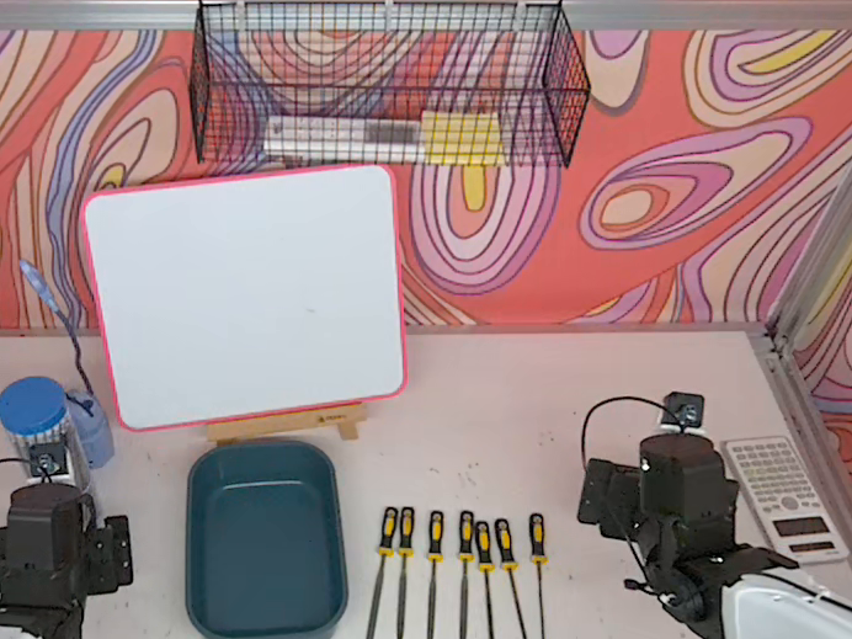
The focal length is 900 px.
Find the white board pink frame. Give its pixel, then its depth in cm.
(260, 296), 104.5 cm
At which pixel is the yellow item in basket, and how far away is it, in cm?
(469, 132), 92.4 cm
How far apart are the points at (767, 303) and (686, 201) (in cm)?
23.1
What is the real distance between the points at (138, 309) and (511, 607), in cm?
53.2
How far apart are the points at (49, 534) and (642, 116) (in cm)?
79.5
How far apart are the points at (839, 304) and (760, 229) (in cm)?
14.0
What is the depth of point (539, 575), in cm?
98.7
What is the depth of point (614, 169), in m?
1.087
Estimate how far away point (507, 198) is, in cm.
111.5
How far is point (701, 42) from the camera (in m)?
0.967
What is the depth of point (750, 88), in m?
1.001
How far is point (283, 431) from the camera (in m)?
1.082
